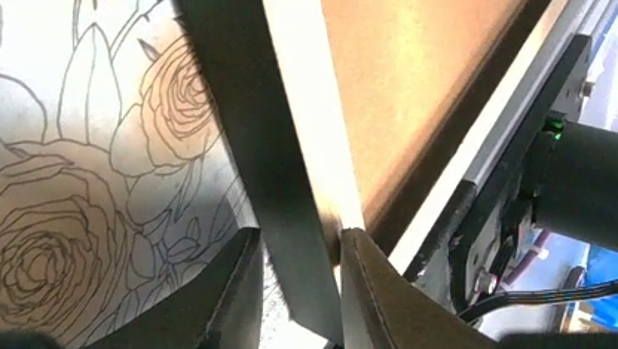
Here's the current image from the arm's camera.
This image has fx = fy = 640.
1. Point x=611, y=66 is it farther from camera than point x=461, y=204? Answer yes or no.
yes
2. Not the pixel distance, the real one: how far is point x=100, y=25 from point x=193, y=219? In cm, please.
My estimate is 4.8 cm.
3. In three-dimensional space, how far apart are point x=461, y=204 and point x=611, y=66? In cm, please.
Roughly 32.8 cm.
